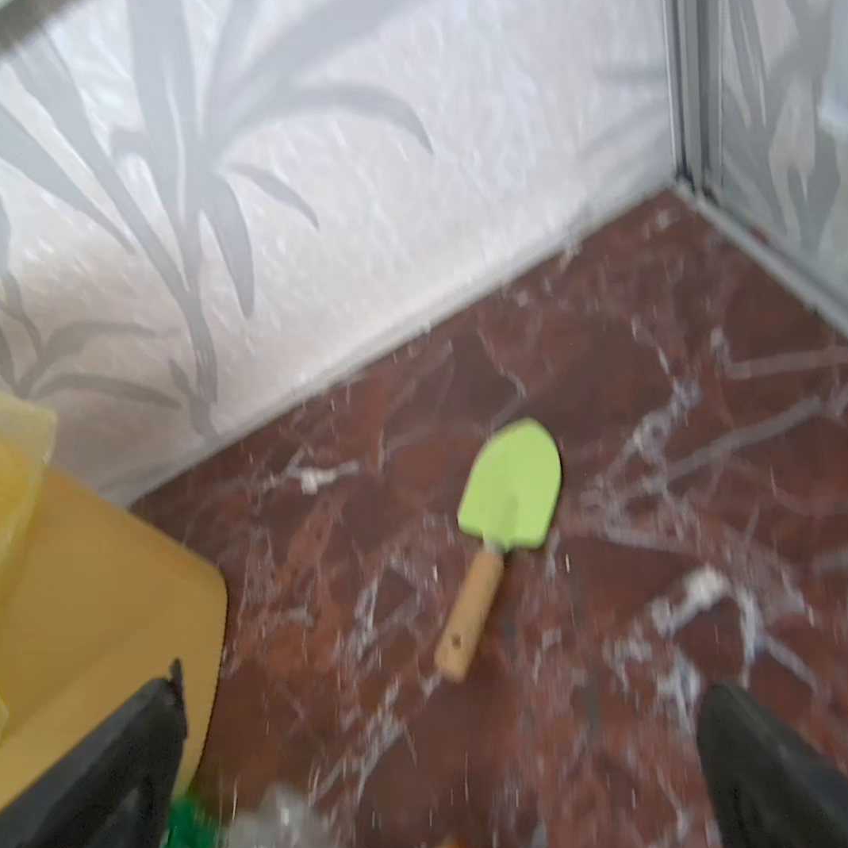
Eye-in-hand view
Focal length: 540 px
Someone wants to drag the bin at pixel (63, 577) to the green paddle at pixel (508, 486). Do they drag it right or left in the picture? Right.
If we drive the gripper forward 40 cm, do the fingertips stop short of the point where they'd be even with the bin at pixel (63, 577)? No.
